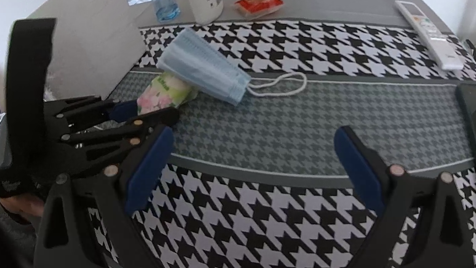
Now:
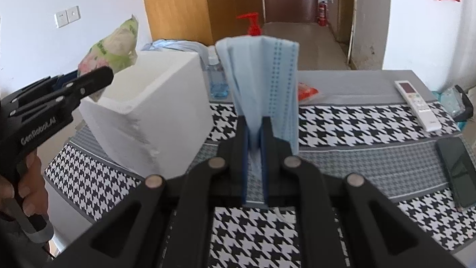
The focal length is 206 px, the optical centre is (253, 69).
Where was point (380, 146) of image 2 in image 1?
[369, 79]
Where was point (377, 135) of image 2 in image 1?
[366, 63]
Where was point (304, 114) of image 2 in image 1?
[259, 30]
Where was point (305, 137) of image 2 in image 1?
[250, 59]
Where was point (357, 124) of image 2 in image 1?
[336, 45]
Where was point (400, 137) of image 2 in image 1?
[402, 70]
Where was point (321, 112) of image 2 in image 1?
[283, 28]
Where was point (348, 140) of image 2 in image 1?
[316, 66]
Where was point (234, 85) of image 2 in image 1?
moved
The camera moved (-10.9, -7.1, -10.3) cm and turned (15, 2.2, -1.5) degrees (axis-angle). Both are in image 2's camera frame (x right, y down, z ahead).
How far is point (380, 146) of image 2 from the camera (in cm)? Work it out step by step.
In image 1: (369, 79)
Lens distortion: too large to triangulate
Depth by eye ≈ 30.1 cm
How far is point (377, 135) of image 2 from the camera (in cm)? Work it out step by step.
In image 1: (366, 63)
Lens distortion: too large to triangulate
Depth by eye ≈ 32.5 cm
